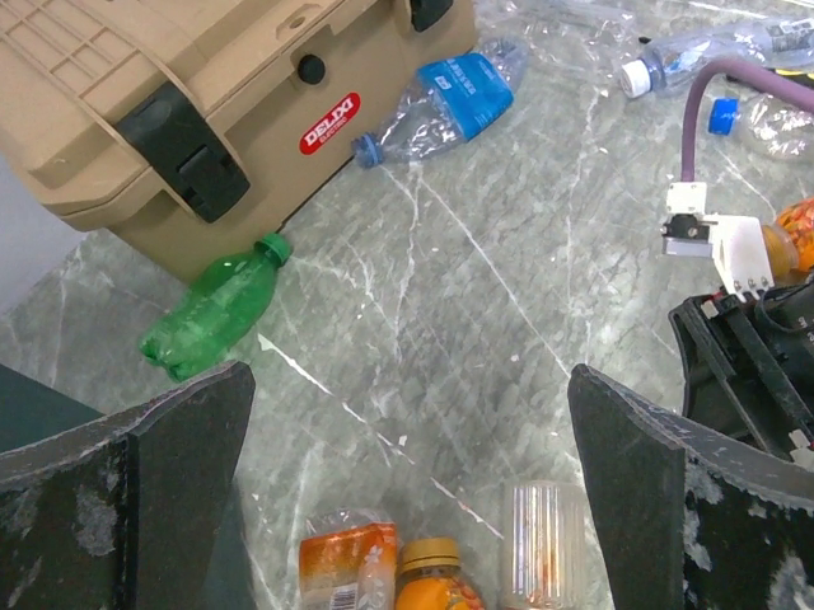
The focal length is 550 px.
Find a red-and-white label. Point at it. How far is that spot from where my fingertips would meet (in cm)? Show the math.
Where the fingertips would meet: pixel (408, 373), depth ≈ 14.9 cm
Red-and-white label: pixel (344, 111), depth ≈ 52.3 cm
Ahead = object depth − fingertip depth = 52.3 − 14.9 = 37.4 cm
Right of the fingertips ≈ -7.7 cm
Down from the fingertips ≈ -20.6 cm
Straight-line distance = √(ahead² + right² + down²) = √(37.4² + (-7.7)² + (-20.6)²) = 43.4 cm
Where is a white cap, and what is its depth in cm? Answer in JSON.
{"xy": [636, 83], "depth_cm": 51.7}
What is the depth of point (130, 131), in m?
0.37
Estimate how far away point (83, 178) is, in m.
0.37
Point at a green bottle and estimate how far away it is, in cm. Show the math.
Position in the image: (187, 342)
Opposite edges: (164, 367), (284, 239)
Size in pixels = √((284 − 164)² + (367 − 239)²) = 175 px
Actual size ≈ 15.8 cm
Distance from the camera = focal length × actual size / size in pixels = 550 × 15.8 / 175 = 49.7 cm
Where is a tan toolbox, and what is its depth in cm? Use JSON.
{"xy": [172, 113], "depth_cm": 37.4}
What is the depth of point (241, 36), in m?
0.40
